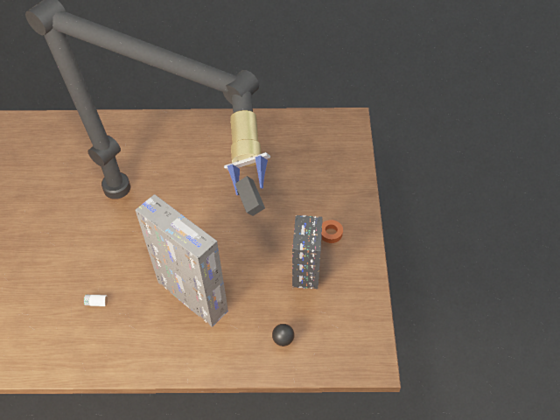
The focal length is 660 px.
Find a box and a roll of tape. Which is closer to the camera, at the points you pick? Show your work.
Box: pixel (306, 251), depth ≈ 146.8 cm
Roll of tape: pixel (334, 227), depth ≈ 169.4 cm
Comparison: 146.8 < 169.4
Closer to the camera: box
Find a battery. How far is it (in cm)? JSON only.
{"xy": [95, 300], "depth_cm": 155.9}
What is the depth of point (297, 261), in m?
1.503
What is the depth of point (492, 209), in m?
2.816
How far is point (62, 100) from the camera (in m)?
3.249
